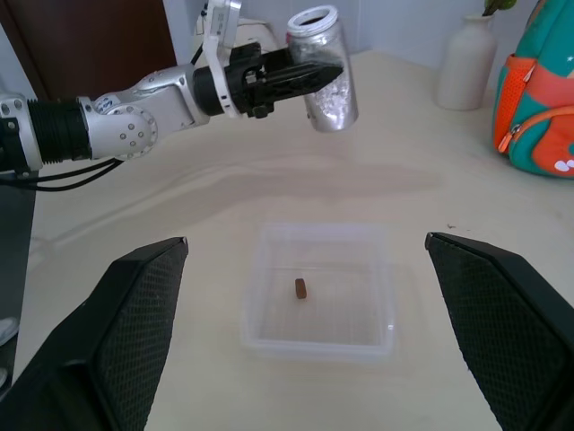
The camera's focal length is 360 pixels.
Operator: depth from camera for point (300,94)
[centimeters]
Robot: 32.4 cm
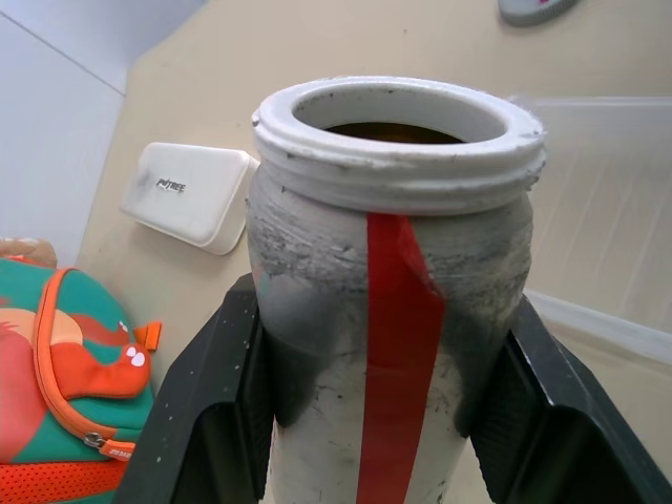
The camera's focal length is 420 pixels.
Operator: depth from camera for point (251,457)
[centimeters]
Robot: 6.3 cm
